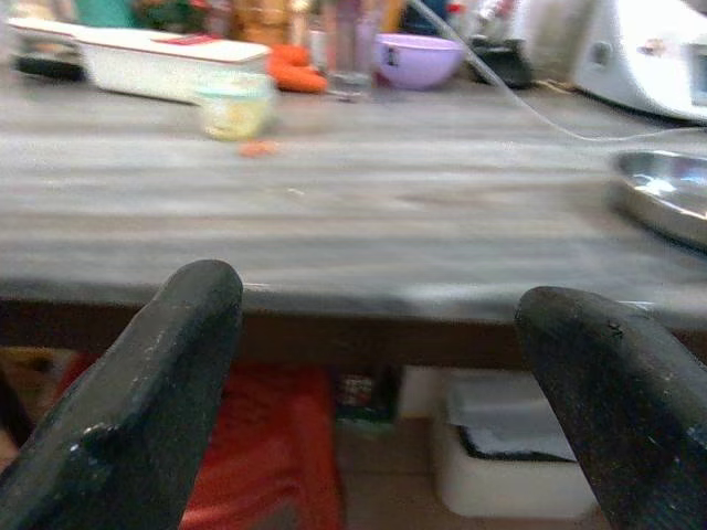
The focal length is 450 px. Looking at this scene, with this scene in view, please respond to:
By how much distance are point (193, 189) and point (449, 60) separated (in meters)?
0.461

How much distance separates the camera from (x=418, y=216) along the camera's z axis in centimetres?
34.1

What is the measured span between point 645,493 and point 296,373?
0.525 metres

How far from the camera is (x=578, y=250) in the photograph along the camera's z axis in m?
0.309

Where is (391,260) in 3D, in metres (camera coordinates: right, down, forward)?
(0.022, -0.004, 0.289)

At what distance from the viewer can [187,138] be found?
47.3 cm

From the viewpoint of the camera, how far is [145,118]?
0.528 metres

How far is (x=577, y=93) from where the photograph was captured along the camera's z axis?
78.5 cm

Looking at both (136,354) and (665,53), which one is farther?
(665,53)

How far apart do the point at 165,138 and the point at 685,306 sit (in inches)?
18.77

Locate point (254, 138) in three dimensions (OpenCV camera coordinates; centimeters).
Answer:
(-11.1, -13.7, 48.1)

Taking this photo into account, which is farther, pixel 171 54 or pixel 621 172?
pixel 171 54

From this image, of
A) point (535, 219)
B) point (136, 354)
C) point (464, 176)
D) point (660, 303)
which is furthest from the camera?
point (464, 176)

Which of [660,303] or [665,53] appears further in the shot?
[665,53]

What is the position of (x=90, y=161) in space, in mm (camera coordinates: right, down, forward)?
(-244, -95, 407)

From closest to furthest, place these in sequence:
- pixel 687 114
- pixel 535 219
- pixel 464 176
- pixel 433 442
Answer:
pixel 535 219 < pixel 464 176 < pixel 687 114 < pixel 433 442

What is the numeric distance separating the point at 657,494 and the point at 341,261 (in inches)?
9.11

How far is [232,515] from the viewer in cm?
49.8

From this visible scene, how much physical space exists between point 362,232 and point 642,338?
0.252 meters

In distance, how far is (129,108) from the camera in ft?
1.831

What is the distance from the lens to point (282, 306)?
26.2cm

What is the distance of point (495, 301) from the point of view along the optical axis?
25.9 centimetres

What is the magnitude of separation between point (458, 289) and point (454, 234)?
6.9cm
